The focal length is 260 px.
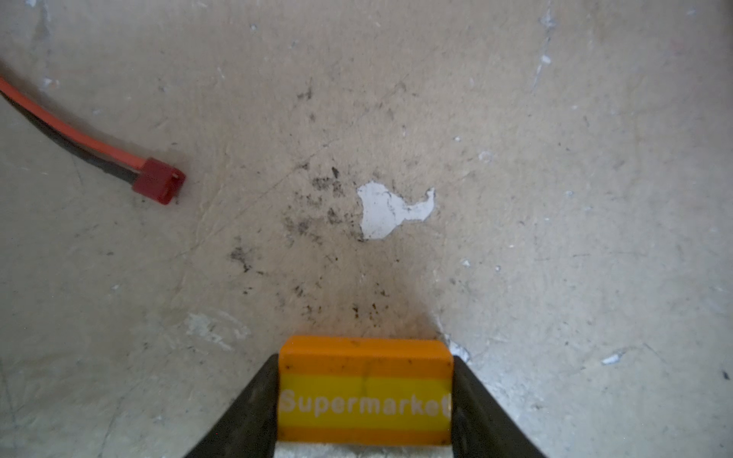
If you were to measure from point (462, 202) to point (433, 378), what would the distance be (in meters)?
0.059

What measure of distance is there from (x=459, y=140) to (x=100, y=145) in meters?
0.138

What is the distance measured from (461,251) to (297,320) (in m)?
0.069

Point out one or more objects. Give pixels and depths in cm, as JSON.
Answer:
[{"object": "orange block", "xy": [365, 388], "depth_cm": 7.9}]

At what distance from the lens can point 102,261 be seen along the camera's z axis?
0.329 ft

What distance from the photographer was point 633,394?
0.099 metres

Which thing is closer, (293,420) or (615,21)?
(293,420)

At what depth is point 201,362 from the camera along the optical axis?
0.099 metres

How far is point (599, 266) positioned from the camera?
3.94 inches

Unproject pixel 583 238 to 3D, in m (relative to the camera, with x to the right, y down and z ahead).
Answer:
(0.086, 0.005, 0.100)

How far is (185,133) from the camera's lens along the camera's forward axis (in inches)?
4.01

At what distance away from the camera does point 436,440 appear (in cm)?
7.8

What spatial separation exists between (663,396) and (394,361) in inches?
4.29

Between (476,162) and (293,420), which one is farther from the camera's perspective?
(476,162)

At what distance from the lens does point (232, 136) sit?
4.01 inches

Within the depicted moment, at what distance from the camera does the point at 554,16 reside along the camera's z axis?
0.103 m

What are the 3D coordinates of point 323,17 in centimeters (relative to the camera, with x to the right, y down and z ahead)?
(-1.6, -7.8, 10.3)
